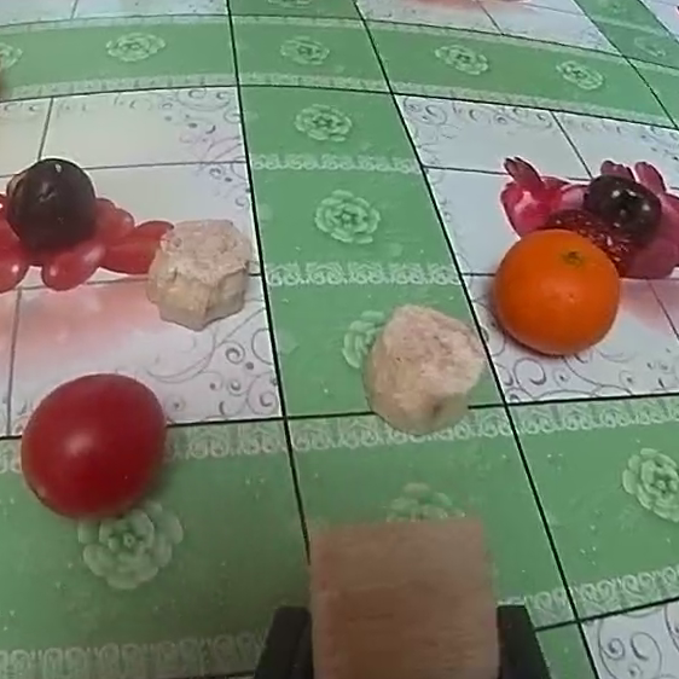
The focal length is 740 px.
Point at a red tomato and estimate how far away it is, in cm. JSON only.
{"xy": [92, 447], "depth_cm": 13.7}
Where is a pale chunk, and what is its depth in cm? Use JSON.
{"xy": [424, 369], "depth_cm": 17.6}
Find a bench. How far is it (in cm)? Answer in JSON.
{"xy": [651, 499], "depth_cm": 18.8}
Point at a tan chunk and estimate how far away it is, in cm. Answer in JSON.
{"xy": [404, 632], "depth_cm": 10.1}
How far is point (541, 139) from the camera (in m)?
0.266
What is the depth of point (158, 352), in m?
0.179
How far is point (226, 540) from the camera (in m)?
0.158
